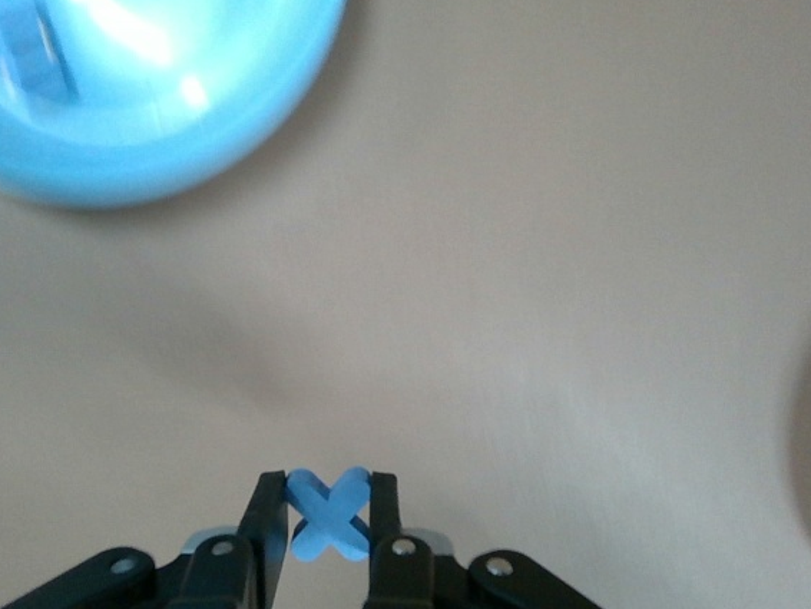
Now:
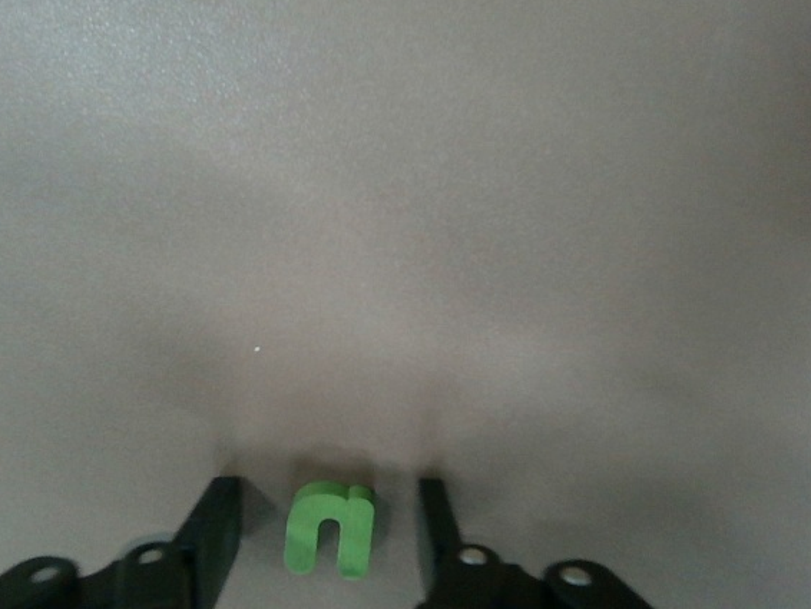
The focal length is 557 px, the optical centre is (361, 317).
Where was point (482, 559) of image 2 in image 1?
on the gripper
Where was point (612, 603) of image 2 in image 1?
on the gripper
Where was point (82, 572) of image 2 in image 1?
on the gripper
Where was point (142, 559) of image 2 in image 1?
on the gripper
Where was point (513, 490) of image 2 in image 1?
out of view
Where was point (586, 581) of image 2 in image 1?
on the gripper
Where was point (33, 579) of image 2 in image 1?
on the gripper
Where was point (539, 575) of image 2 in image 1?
on the gripper
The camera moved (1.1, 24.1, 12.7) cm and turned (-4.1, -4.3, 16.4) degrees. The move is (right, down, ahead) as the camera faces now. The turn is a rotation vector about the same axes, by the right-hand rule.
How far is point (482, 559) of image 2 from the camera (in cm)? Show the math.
Match in image 1: it moves with the camera, so can't triangulate
Depth ≈ 11.4 cm
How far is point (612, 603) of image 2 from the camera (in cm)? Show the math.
Match in image 1: it moves with the camera, so can't triangulate
Depth ≈ 9.9 cm
